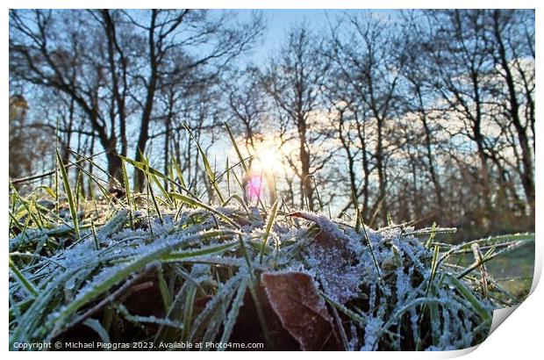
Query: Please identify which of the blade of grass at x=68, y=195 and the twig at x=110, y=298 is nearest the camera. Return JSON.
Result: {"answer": "twig"}
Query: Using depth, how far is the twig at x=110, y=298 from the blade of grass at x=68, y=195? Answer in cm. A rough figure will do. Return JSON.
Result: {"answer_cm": 12}
